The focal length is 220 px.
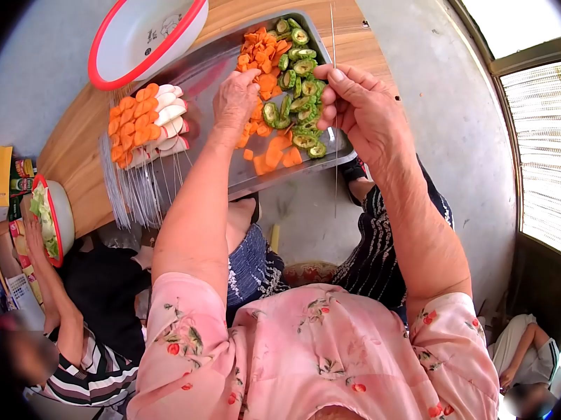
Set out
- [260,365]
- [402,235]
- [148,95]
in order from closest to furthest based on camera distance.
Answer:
1. [260,365]
2. [402,235]
3. [148,95]

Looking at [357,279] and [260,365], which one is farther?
[357,279]

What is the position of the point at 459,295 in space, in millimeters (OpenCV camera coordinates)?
(208, 104, 174)

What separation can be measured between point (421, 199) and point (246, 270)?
0.269 metres

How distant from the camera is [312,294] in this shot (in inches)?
12.51

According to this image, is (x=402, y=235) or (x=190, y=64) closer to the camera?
(x=402, y=235)

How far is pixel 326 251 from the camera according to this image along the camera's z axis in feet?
2.488

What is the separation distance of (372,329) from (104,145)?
74.1 cm

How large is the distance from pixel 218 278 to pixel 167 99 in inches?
13.91

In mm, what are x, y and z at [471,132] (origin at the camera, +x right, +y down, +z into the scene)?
(757, -307, 563)

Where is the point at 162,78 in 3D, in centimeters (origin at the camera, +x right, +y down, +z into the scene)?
(-27.0, -29.0, 36.3)

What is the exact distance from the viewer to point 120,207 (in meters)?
0.480

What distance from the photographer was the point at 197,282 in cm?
20.1

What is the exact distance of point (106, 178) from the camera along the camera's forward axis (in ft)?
1.524

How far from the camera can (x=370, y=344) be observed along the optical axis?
0.191 metres

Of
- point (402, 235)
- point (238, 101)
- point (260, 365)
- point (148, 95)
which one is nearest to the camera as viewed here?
point (260, 365)

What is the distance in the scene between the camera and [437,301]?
190 millimetres

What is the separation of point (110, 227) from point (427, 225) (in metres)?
1.203

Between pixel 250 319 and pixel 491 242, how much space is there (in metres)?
1.082

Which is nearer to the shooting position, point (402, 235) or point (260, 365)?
point (260, 365)

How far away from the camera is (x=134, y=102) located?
329 millimetres

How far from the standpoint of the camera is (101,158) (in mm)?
454

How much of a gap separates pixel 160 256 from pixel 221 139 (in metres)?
0.169
